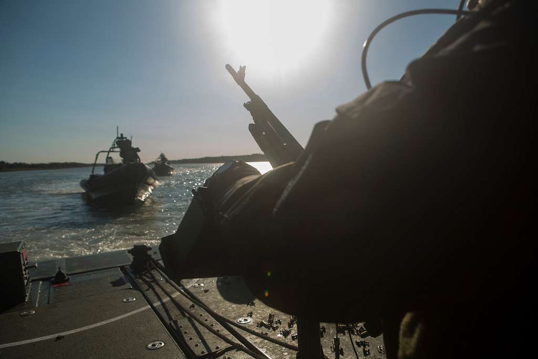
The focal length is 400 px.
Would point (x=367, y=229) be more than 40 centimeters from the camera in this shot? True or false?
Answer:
true
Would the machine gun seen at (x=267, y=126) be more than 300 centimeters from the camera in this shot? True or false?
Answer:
false
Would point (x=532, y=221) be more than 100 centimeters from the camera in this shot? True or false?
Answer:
false
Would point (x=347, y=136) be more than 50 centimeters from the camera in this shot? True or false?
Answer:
true
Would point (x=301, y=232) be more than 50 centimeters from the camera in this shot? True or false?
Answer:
true
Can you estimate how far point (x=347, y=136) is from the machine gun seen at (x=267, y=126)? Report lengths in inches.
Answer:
45.5 inches
